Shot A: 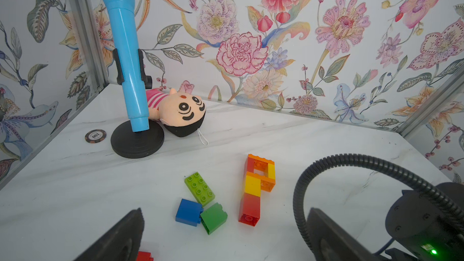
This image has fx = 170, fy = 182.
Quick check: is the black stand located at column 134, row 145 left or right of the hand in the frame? left
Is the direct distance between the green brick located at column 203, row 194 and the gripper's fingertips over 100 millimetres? Yes.
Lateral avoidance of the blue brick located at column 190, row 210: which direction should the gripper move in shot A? right
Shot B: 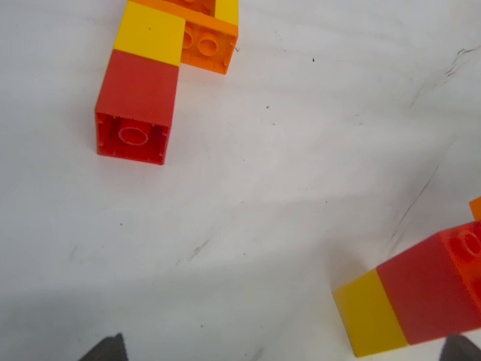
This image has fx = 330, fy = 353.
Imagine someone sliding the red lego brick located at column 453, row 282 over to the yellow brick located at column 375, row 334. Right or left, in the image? left
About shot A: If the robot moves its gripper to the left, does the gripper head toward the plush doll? Yes.
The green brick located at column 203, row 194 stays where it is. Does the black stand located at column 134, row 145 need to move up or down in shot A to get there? down
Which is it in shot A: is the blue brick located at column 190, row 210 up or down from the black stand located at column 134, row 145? down
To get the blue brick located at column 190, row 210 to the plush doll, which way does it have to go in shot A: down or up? up
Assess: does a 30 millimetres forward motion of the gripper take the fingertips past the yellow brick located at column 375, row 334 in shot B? No.
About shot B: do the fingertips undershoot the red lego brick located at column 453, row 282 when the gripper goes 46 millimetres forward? No.
